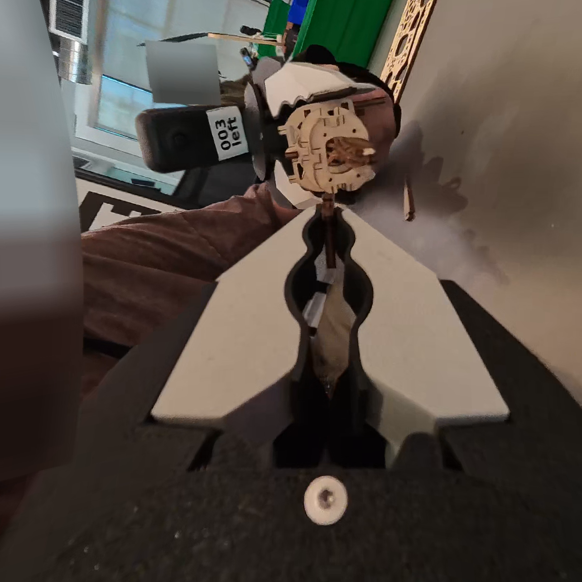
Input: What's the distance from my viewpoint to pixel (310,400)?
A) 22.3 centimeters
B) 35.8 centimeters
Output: B) 35.8 centimeters
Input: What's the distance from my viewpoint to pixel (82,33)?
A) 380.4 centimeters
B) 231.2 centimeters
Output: A) 380.4 centimeters
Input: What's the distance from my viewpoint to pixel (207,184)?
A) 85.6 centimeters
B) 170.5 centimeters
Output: B) 170.5 centimeters
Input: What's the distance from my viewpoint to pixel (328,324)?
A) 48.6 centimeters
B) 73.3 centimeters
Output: A) 48.6 centimeters
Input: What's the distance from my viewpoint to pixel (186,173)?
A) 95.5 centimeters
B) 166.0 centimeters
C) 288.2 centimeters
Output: B) 166.0 centimeters
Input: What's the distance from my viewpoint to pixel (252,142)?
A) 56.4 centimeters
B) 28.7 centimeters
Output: B) 28.7 centimeters
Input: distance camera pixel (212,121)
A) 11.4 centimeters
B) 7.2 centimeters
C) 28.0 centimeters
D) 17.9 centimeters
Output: C) 28.0 centimeters
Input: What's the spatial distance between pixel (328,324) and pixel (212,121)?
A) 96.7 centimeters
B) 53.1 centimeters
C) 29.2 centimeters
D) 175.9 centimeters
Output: C) 29.2 centimeters
